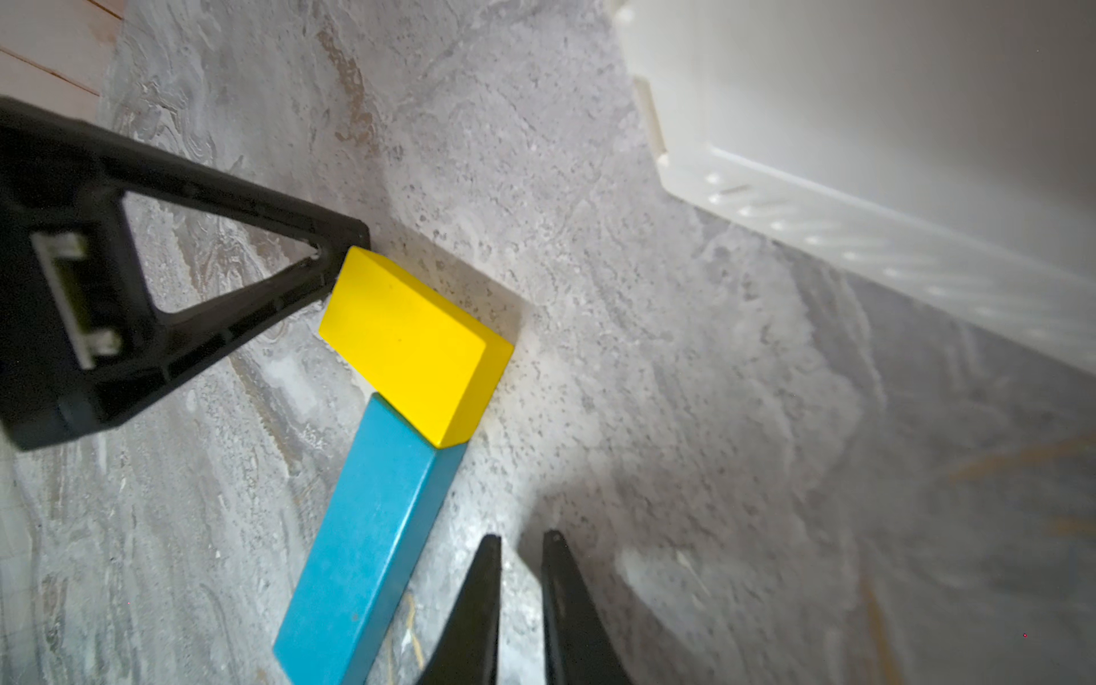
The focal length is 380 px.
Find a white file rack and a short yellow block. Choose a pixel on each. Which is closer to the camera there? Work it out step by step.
White file rack: pixel (889, 238), depth ~ 7.1 cm
Short yellow block: pixel (409, 343), depth ~ 10.4 cm
Depths: 7.1 < 10.4
Answer: white file rack
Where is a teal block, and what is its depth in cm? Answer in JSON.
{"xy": [366, 535], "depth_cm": 10.7}
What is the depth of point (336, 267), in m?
0.127
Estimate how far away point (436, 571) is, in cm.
11.3
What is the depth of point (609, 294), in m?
0.096
